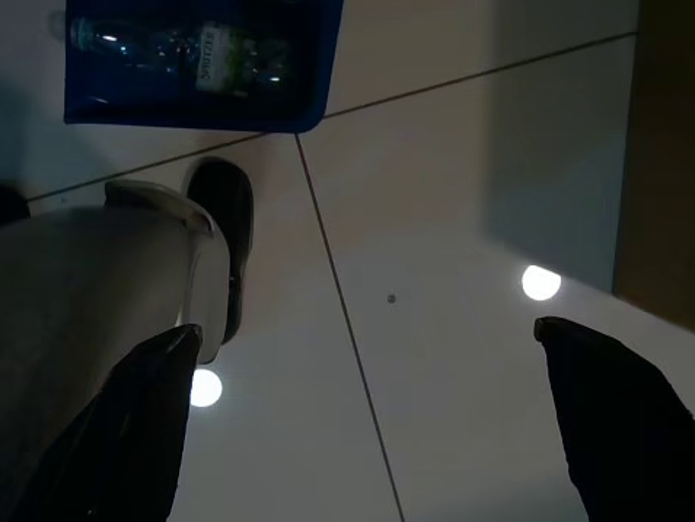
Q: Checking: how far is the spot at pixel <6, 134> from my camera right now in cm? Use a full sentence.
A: The camera is separated from the spot at pixel <6, 134> by 57.3 cm.
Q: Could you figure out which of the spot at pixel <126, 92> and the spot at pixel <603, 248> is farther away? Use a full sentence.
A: In this photo, of the spot at pixel <126, 92> and the spot at pixel <603, 248>, the more distant one is the spot at pixel <603, 248>.
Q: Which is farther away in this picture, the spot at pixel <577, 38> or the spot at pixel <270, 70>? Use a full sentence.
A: Comparing the spot at pixel <270, 70> and the spot at pixel <577, 38>, the more distant object is the spot at pixel <577, 38>.
